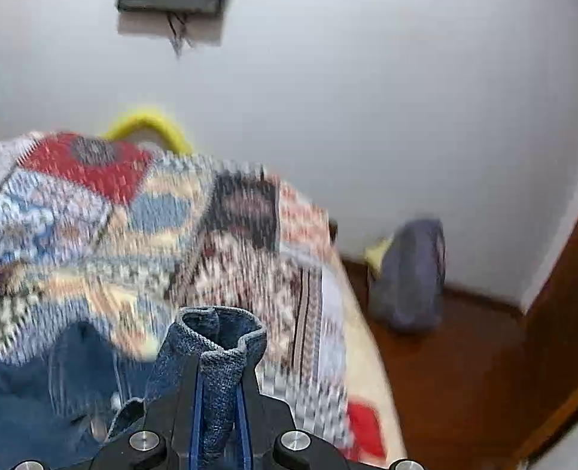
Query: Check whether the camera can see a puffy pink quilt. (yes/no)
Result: No.
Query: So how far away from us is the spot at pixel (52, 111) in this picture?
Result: 1313 mm.
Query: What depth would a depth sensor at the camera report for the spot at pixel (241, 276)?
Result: 562 mm.
